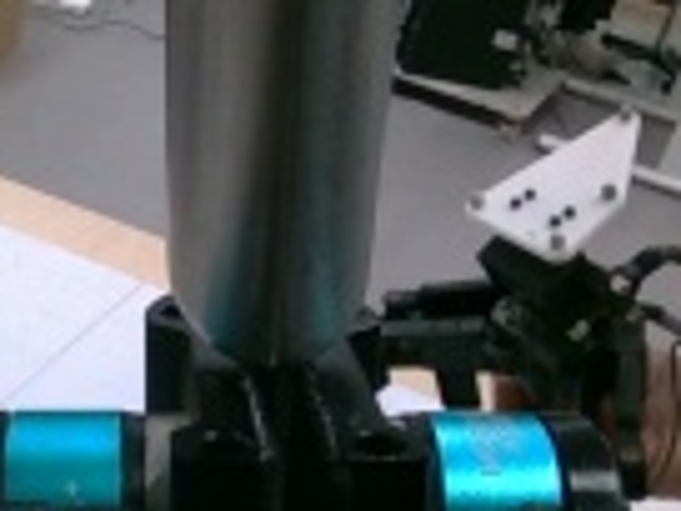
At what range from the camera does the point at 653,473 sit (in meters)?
0.450

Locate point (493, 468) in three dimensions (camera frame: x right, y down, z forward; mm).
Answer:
(11, 16, 86)

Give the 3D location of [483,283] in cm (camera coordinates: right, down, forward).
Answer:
(5.9, 1.2, 49.0)

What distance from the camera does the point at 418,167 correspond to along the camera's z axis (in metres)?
2.928

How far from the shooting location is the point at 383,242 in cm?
247.0

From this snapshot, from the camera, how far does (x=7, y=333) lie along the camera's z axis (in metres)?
0.622

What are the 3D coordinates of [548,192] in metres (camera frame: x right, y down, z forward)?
(0.077, -0.024, 0.442)

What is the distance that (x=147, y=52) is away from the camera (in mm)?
3226

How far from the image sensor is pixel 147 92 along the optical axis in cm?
294.0

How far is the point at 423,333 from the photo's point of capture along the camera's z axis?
485 mm

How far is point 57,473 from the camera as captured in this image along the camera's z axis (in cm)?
8.1

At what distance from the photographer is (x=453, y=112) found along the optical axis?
343.2cm
